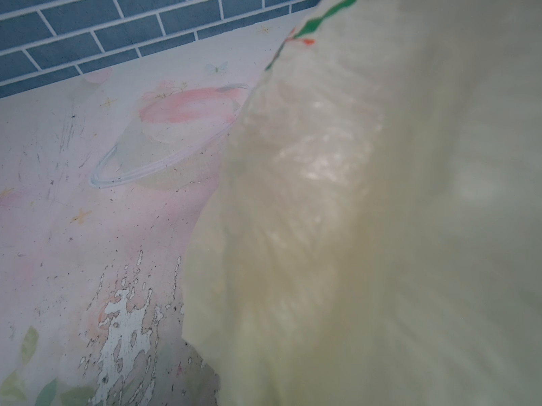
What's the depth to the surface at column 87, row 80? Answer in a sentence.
The distance between the lens and the surface at column 87, row 80 is 42.6 cm.

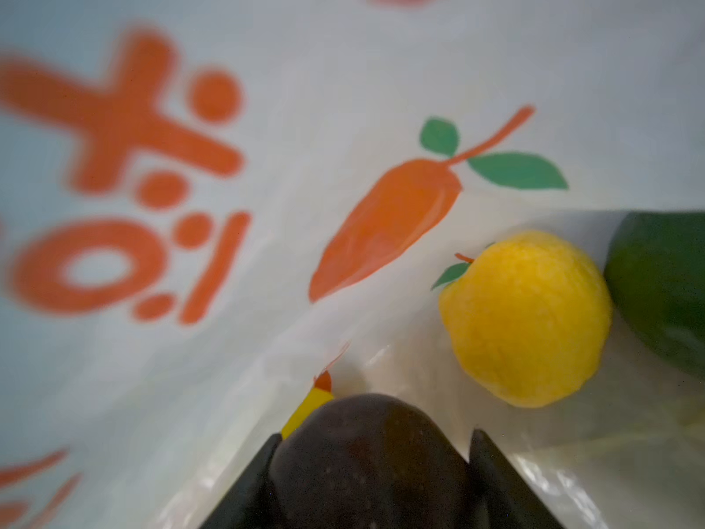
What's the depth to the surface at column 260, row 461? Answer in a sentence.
The distance between the lens and the surface at column 260, row 461 is 7.3 cm.

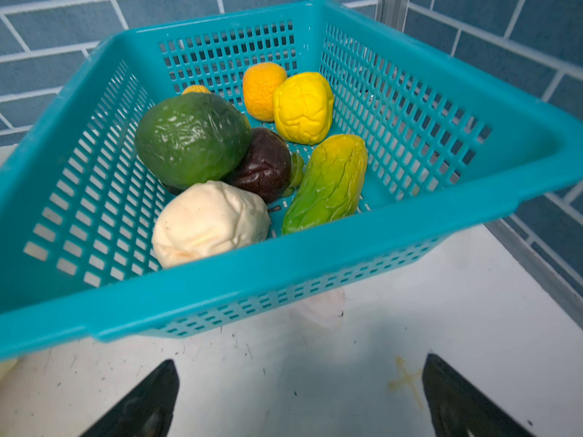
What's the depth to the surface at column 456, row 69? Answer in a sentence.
The distance between the lens and the surface at column 456, row 69 is 15.6 cm.

